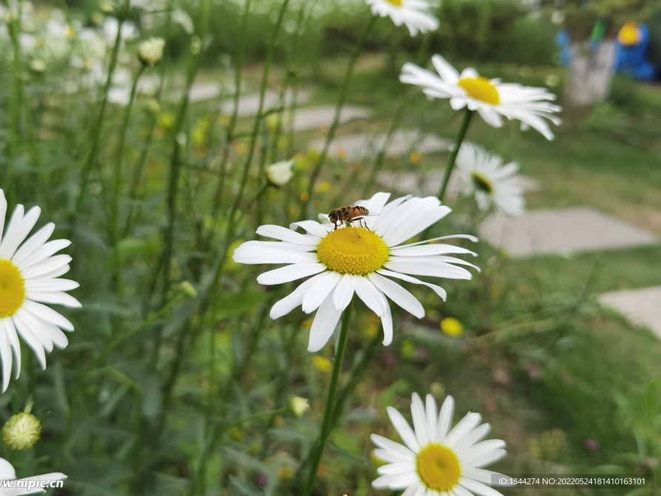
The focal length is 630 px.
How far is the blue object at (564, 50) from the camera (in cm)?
144.6
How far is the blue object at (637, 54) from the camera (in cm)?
180.7
